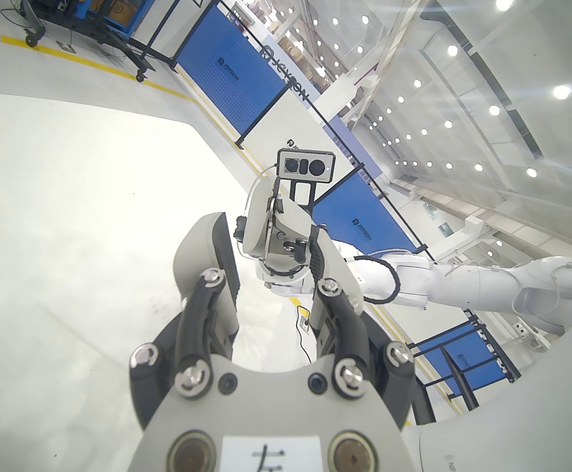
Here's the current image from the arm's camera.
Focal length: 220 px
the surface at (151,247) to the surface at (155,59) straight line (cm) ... 361.4
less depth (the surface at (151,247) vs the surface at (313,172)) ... surface at (313,172)
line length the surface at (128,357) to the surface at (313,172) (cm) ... 30.2
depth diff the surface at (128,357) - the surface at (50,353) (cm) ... 5.0
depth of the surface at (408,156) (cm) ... 633.7
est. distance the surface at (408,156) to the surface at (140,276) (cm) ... 774.0
